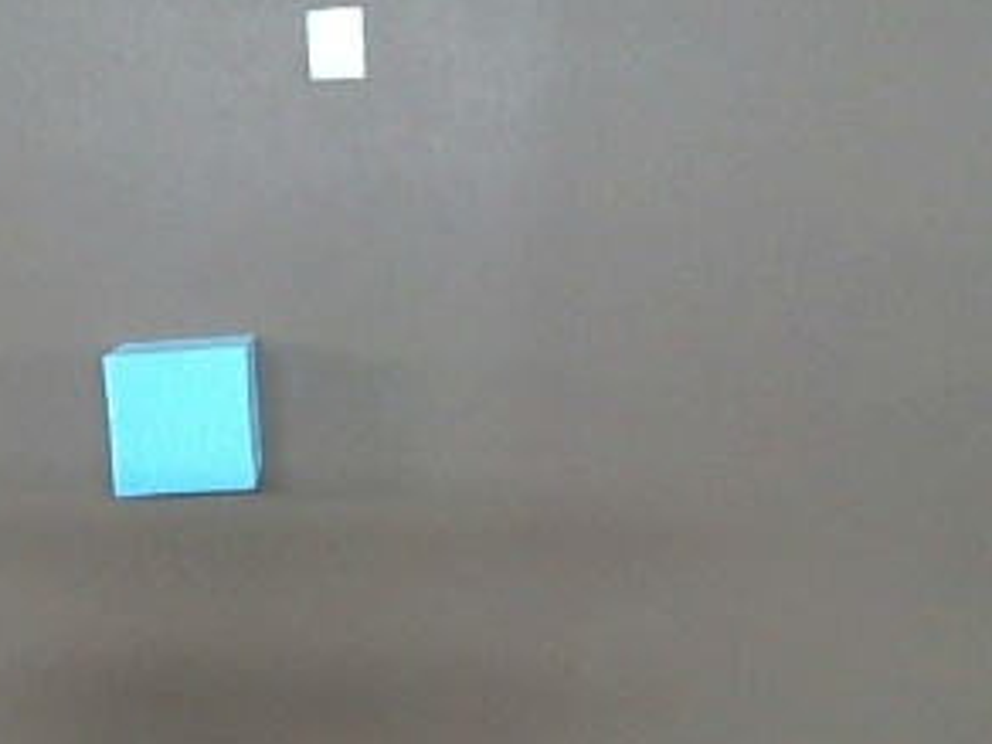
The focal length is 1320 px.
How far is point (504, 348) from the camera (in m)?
0.601
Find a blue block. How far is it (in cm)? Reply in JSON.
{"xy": [181, 419], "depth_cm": 54.5}
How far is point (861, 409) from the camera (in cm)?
60.4
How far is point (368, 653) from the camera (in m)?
0.626
